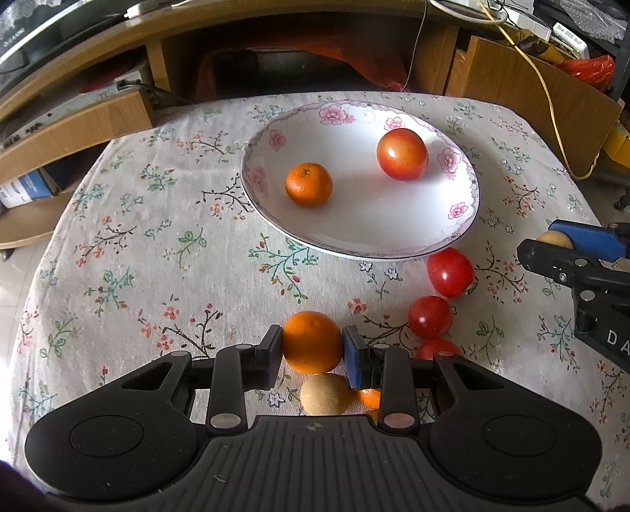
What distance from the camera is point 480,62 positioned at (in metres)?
0.28

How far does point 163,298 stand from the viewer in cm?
18.2

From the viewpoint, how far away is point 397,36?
419mm

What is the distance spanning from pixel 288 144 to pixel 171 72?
0.23m

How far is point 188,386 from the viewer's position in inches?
3.34

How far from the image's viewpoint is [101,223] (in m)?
0.21

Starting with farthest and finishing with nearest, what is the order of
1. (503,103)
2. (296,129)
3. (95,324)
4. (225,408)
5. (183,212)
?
1. (503,103)
2. (296,129)
3. (183,212)
4. (95,324)
5. (225,408)

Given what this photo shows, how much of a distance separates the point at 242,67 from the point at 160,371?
43.0 cm

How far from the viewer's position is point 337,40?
13.29 inches

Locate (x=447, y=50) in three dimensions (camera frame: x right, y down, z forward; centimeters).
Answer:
(21.7, -35.0, 34.5)

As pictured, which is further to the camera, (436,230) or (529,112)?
(529,112)

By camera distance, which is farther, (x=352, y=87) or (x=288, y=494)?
(x=352, y=87)

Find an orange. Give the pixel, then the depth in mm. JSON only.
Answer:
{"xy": [312, 340], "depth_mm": 137}

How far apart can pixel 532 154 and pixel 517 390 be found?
346 millimetres

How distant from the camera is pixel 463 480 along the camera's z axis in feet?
0.13

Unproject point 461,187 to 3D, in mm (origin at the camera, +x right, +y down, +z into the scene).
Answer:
(118, -63, 209)

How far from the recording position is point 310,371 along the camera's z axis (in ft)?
0.46

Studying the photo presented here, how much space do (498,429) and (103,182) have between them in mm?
351

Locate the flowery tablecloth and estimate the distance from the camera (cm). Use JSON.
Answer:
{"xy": [157, 244], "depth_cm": 20.4}
